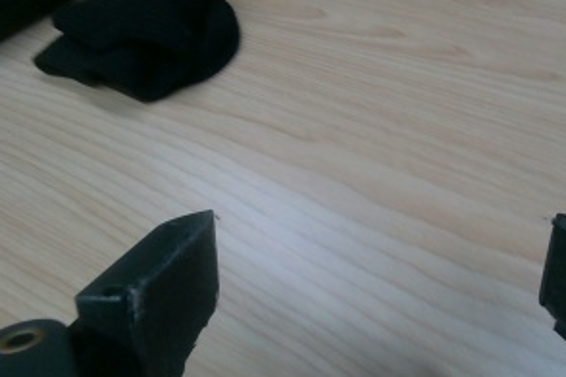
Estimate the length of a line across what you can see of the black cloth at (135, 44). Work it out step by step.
True size ≈ 9.5 cm
Endpoints: (51, 44), (237, 44)
Size in pixels = 237 − 51 = 186 px
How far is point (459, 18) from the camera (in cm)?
24.3
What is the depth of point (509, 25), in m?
0.238
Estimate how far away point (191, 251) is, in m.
0.081
